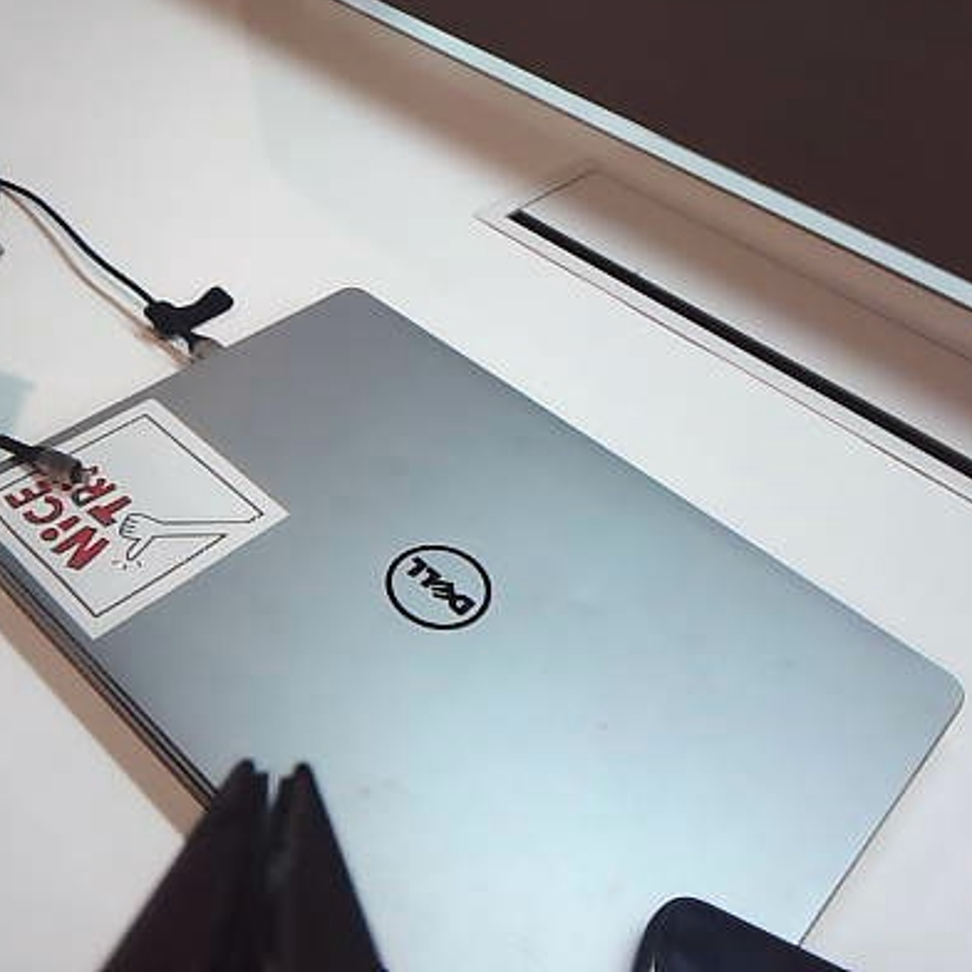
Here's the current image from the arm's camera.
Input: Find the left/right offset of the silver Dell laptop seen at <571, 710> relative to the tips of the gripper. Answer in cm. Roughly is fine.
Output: 7 centimetres right.
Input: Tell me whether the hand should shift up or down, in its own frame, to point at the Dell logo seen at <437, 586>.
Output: Down.
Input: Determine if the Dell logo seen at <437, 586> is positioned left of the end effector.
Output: No.
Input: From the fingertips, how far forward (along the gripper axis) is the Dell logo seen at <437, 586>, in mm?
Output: Approx. 259 millimetres.
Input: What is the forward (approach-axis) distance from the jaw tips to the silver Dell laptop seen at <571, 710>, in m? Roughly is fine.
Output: Approx. 0.21 metres.
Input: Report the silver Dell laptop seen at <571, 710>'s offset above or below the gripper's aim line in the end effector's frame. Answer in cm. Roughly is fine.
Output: 22 centimetres down.
